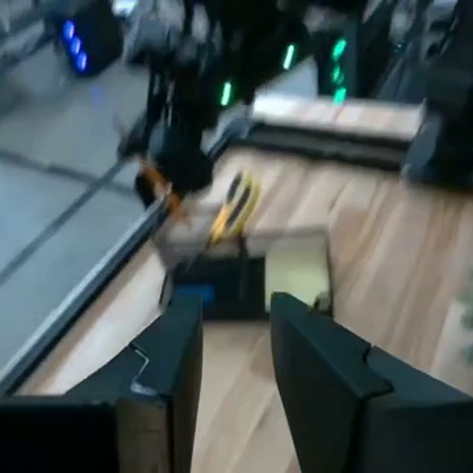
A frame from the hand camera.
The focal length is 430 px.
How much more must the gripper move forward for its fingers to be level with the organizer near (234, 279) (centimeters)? ~38.2 cm
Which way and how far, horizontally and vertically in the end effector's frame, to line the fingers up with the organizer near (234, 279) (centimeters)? right 2.5 cm and down 17.0 cm
